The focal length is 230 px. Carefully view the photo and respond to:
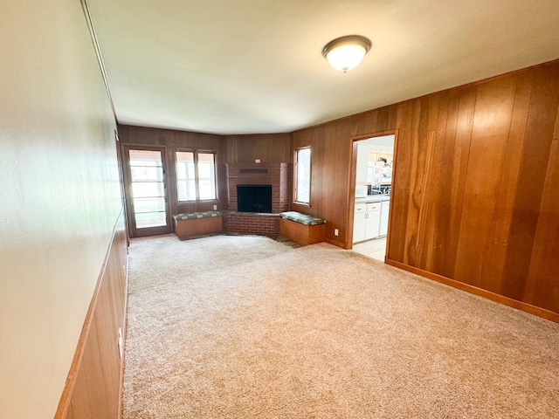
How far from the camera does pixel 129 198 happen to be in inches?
195

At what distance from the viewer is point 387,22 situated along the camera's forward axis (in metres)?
1.64

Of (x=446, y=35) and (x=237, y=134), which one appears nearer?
(x=446, y=35)

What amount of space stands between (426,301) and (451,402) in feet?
4.26

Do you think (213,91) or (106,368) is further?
(213,91)

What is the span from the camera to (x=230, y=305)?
2.50 metres

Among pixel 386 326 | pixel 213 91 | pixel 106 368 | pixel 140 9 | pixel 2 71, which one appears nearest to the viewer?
pixel 2 71

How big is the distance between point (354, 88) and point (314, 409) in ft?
10.3

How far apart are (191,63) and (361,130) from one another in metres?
2.83

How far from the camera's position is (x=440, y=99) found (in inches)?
116

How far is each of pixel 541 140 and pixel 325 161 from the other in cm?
294

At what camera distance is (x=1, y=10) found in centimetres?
39

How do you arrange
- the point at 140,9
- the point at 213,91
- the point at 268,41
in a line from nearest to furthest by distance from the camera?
1. the point at 140,9
2. the point at 268,41
3. the point at 213,91

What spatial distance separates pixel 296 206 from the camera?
5660 mm

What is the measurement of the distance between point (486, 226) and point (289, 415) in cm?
285

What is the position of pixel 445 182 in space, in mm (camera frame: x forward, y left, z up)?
(2973, -2135, 344)

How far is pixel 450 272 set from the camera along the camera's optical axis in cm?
299

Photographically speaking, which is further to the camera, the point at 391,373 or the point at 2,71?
the point at 391,373

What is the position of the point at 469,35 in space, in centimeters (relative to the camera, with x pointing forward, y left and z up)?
(178, -147, 135)

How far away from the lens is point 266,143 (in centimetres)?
573

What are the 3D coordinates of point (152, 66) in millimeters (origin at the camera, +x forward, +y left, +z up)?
(2318, 1278, 1436)

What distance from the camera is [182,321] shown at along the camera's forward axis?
2.24 metres

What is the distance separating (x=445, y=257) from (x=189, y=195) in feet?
17.4
